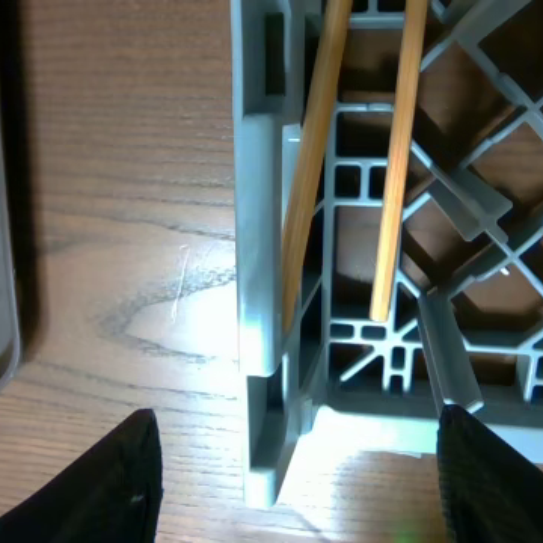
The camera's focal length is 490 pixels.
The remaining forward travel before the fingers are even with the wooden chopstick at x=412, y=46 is 11.5 centimetres.
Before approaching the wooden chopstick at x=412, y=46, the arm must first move 3.8 centimetres right and 7.1 centimetres up.
